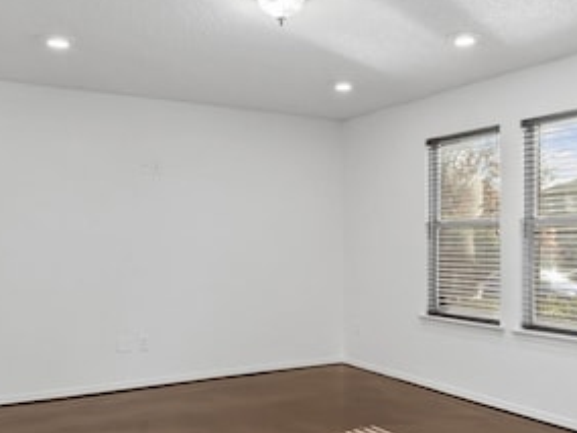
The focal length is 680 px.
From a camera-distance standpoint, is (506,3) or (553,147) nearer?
(506,3)

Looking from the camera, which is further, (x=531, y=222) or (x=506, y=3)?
(x=531, y=222)

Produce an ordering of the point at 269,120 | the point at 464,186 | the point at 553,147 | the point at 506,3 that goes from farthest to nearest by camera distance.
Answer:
the point at 269,120 → the point at 464,186 → the point at 553,147 → the point at 506,3

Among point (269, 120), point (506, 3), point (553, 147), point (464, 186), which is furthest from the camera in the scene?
point (269, 120)

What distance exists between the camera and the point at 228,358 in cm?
643

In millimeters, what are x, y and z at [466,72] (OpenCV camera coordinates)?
(1341, -1075, 5029)

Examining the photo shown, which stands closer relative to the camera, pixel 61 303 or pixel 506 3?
pixel 506 3

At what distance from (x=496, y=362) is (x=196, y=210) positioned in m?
3.00

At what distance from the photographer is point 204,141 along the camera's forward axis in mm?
6415

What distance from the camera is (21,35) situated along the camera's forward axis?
4.50 m

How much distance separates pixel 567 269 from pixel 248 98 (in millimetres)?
3132

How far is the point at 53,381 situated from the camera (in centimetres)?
572

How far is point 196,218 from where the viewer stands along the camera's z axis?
6338mm

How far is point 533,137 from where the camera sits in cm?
484

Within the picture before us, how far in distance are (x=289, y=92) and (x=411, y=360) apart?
2590 millimetres

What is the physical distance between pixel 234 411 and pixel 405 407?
1293 mm

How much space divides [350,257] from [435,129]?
1.78 m

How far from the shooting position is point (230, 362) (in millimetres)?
6442

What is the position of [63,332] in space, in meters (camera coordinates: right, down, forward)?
(-1.80, 0.96, 5.77)

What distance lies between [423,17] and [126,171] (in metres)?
3.15

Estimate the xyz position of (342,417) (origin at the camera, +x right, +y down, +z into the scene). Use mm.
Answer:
(399, 1468, 4855)

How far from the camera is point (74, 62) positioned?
200 inches

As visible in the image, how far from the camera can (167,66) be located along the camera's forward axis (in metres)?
5.11
